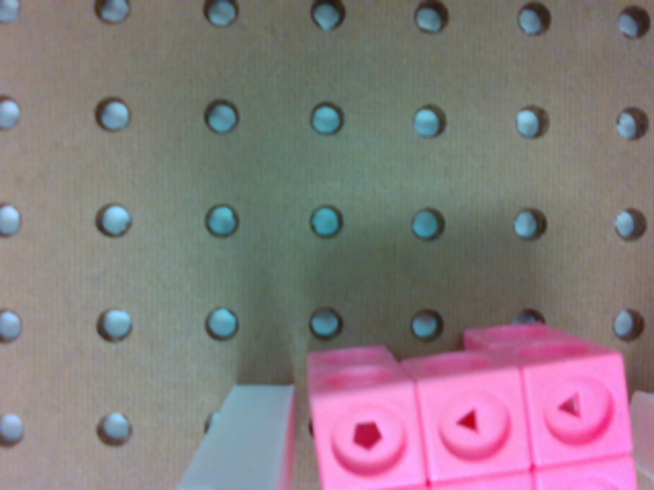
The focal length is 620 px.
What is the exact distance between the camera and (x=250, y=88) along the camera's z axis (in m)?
0.150

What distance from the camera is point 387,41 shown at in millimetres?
152

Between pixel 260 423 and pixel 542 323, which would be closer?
pixel 260 423

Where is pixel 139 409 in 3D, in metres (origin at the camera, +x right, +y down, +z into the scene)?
(-0.045, 0.040, 0.151)

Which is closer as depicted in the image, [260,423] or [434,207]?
[260,423]

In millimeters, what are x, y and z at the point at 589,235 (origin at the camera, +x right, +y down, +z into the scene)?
(65, -2, 156)

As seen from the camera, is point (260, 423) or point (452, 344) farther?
point (452, 344)

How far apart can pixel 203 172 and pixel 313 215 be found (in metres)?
0.028

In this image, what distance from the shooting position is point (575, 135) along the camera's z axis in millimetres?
156

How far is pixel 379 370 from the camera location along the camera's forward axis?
128mm

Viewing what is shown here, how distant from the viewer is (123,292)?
0.150 metres

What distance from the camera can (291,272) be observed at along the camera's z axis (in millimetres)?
152

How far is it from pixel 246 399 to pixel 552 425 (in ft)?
0.215

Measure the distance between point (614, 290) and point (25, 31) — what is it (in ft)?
0.507

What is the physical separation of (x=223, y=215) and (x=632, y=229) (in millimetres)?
102

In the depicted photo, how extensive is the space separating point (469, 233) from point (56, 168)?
10.0 centimetres

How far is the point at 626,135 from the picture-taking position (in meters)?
0.158

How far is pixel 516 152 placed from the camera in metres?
0.155

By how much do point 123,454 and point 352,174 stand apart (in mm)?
87

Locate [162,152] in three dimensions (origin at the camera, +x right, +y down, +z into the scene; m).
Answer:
(-0.039, -0.022, 0.150)

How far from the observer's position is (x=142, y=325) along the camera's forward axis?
5.93 inches
